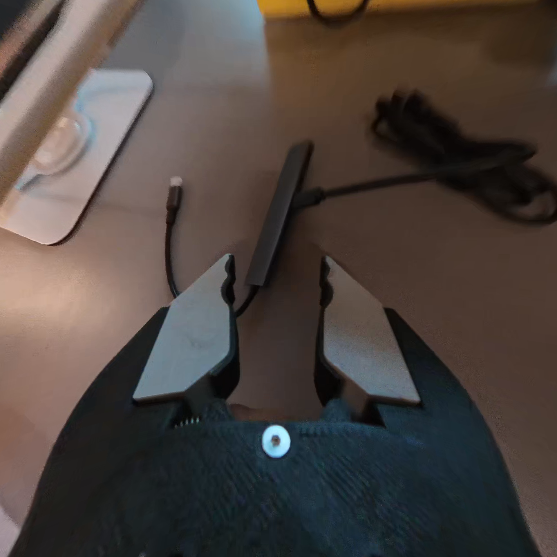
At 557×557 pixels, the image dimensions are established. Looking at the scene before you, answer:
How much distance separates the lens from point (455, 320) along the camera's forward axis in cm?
14.1

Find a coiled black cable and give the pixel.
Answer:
(467, 168)

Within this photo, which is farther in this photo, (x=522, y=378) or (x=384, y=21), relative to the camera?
(x=384, y=21)

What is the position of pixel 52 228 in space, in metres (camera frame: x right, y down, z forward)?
(-0.236, -0.052, 0.243)

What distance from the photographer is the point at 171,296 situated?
193 mm

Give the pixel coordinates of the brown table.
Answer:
(392, 301)

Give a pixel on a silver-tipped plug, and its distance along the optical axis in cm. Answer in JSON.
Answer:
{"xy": [176, 184], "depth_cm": 21.8}

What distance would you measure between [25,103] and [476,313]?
12.15 inches

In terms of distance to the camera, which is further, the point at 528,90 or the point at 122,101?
the point at 122,101

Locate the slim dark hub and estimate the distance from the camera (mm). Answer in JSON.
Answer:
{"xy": [280, 211], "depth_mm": 175}

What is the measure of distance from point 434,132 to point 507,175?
54 mm

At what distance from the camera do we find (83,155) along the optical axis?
0.262 m

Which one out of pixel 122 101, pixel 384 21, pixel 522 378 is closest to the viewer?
pixel 522 378

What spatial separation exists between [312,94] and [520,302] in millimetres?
225

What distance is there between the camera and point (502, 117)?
6.56 inches

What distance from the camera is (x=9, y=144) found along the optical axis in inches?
5.81

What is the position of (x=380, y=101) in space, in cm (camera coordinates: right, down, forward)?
(7.7, -13.4, 17.6)

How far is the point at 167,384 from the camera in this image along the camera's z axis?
65 mm

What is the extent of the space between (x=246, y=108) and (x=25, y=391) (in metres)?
0.326

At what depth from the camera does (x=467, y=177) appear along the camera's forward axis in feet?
0.503

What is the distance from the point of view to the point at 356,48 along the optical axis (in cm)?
21.5
